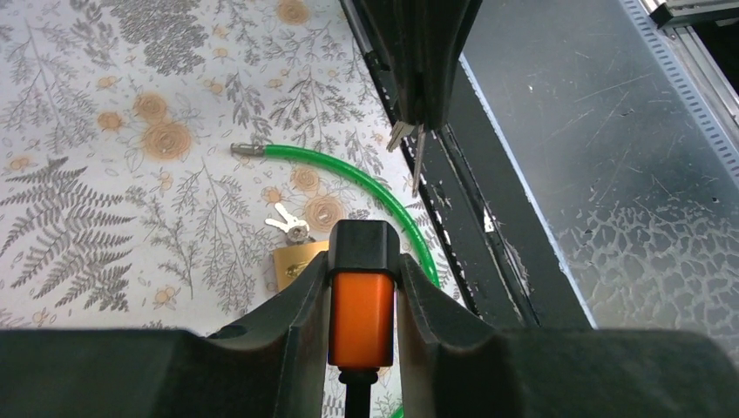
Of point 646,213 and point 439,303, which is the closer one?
point 439,303

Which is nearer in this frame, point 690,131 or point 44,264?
point 44,264

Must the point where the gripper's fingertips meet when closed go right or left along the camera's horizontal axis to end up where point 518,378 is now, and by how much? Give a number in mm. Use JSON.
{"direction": "right", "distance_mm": 16}

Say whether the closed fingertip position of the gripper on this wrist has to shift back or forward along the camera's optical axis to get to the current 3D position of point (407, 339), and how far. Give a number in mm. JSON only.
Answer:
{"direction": "back", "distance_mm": 55}

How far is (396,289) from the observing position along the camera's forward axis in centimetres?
11.6

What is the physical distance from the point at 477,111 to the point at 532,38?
172 millimetres

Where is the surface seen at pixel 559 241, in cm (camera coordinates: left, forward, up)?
(-21.7, 43.2, -3.3)

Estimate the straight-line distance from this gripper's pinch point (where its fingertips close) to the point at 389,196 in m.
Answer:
0.248

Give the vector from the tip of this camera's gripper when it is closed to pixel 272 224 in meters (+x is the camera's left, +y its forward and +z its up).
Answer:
(0.095, 0.217, 0.008)

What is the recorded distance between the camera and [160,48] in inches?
15.71

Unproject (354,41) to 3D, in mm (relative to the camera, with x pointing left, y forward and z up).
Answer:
(21, 460, 211)

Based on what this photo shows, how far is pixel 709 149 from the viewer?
0.543 m

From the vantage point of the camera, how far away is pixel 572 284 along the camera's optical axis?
418 millimetres

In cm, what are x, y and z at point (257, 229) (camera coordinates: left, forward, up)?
(11.0, 36.2, -1.6)

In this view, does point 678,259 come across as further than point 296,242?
Yes

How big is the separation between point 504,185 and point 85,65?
46.4cm

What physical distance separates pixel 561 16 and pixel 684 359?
666 millimetres

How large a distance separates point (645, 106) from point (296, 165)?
0.511m

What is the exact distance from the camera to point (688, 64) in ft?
1.955

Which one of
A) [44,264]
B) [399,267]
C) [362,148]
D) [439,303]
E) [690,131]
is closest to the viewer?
[439,303]

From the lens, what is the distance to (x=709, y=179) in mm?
523

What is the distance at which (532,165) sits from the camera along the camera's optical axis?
45.9cm

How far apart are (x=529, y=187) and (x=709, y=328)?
273 mm

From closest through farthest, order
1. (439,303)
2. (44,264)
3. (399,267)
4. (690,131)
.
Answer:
(439,303)
(399,267)
(44,264)
(690,131)

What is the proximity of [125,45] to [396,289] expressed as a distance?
43.0 centimetres

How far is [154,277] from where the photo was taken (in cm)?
32.8

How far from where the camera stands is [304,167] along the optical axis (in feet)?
1.289
